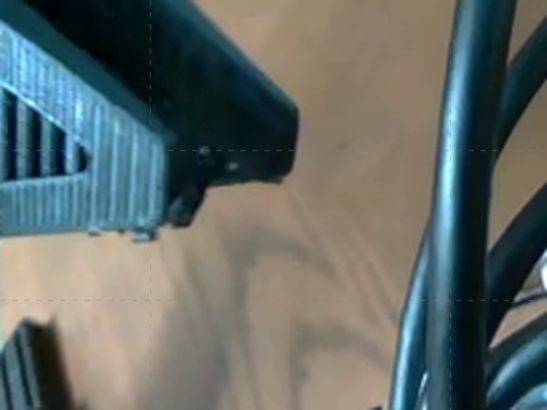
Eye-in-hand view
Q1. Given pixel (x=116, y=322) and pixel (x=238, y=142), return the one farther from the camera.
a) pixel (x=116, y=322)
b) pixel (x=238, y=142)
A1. a)

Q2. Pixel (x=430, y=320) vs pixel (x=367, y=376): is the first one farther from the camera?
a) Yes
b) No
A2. b)

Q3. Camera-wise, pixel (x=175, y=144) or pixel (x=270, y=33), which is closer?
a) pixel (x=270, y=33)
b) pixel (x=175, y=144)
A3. b)

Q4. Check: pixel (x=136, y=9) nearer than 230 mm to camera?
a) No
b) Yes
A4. b)

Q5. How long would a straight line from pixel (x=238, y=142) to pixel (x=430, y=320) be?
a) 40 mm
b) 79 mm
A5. b)

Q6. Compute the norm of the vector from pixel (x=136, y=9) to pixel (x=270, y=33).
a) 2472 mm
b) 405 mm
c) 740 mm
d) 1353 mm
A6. b)

